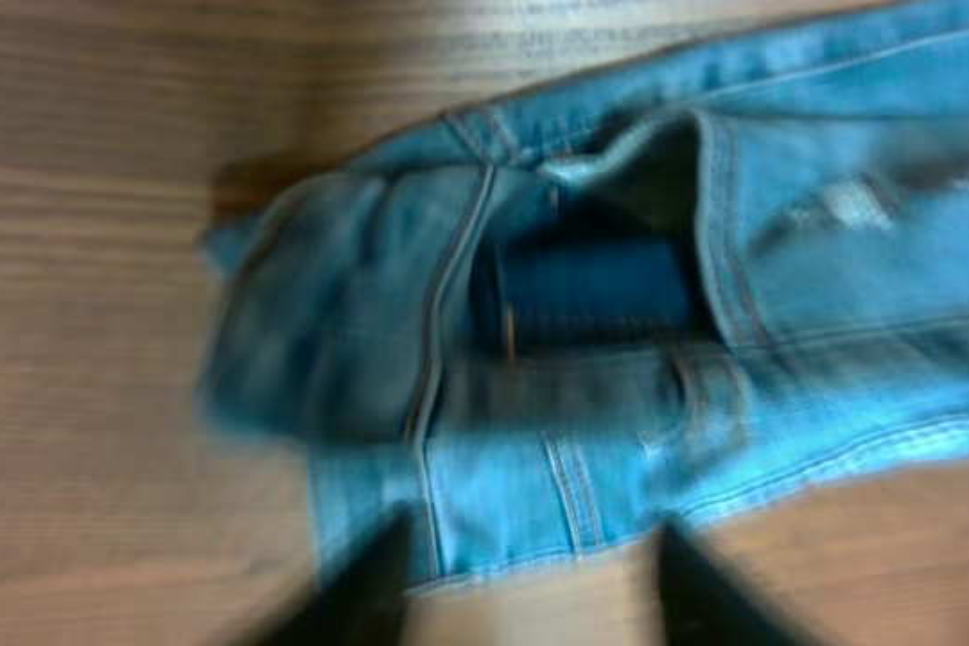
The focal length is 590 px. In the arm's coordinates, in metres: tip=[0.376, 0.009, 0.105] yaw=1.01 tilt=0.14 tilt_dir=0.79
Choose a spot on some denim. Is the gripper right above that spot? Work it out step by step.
Denim: at (862, 153)
Spot straight below the gripper: (492, 277)
Offset right in the picture ≈ 0.126 m
Offset up in the picture ≈ 0.035 m
Picture right, in the arm's axes = (cos(yaw), sin(yaw)) = (cos(1.01), sin(1.01)) = (0.532, 0.847)
Picture up, in the arm's axes = (-sin(yaw), cos(yaw)) = (-0.847, 0.532)
Move = offset right × picture right + offset up × picture up = 0.126 × (0.532, 0.847) + 0.035 × (-0.847, 0.532) = (0.037, 0.125) m
New position = tip + move = (0.376, 0.009) + (0.037, 0.125) = (0.413, 0.134) m
Distance to move = √(0.037² + 0.125²) = 0.130 m
Lined up (within 0.02 m)? 0.130 ≥ 0.02, so no
